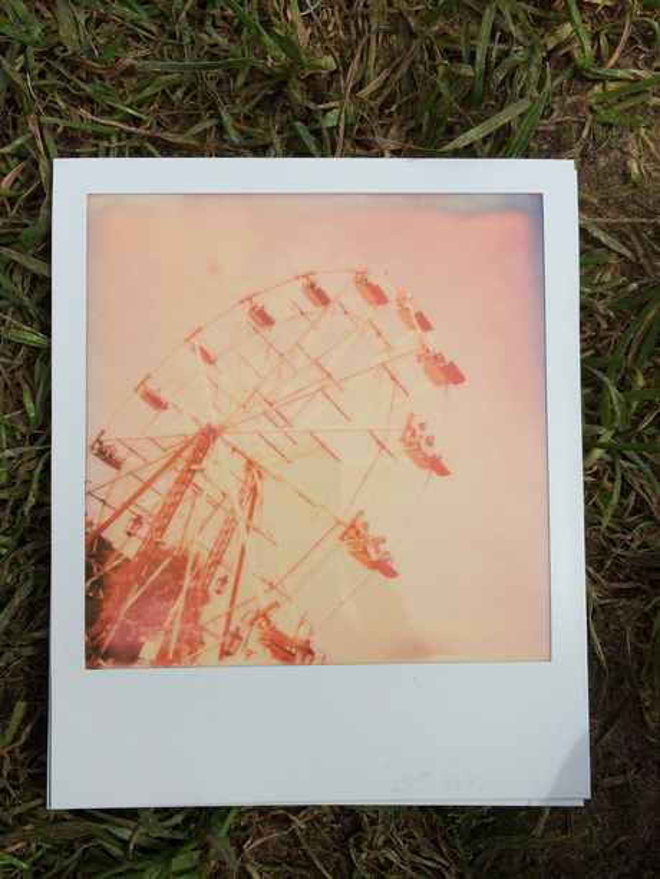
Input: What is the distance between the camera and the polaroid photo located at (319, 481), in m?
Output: 0.185m
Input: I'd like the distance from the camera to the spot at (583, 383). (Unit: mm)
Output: 192mm
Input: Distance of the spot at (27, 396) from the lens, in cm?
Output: 18.7cm
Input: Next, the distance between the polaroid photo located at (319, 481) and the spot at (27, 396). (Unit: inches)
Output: 2.0in
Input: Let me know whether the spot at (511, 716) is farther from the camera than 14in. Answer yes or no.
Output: No
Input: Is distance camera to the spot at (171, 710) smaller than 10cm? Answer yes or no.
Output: No
